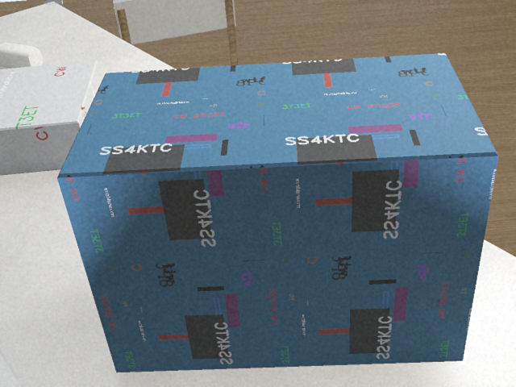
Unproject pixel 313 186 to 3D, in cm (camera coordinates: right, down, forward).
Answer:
(1.5, -0.2, 18.0)

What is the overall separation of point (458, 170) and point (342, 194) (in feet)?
0.104

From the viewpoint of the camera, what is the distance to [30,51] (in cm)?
43.5

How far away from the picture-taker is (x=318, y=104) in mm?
201

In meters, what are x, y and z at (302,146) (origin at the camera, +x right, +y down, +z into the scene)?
(0.012, -0.013, 0.182)

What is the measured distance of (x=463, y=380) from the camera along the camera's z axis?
0.709ft

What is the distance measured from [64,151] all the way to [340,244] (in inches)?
7.44

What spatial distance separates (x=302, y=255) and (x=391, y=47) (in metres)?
3.784

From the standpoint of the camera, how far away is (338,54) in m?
3.769

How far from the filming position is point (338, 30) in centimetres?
405.4

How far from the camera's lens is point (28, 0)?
4.928m

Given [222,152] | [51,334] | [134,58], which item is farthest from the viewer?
[134,58]

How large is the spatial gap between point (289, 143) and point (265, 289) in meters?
0.048

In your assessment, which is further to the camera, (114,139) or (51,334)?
(51,334)

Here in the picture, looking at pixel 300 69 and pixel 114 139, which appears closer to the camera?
pixel 114 139

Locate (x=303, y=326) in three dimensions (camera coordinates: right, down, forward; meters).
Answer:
(0.015, 0.043, 0.213)

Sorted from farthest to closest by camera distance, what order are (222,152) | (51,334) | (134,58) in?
(134,58), (51,334), (222,152)

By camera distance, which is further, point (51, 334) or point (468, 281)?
point (51, 334)

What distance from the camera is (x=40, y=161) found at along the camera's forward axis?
0.334 m

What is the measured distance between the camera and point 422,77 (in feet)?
0.690

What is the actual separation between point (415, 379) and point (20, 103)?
0.794 feet

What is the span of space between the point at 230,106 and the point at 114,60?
26.4 centimetres

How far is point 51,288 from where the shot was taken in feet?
0.873
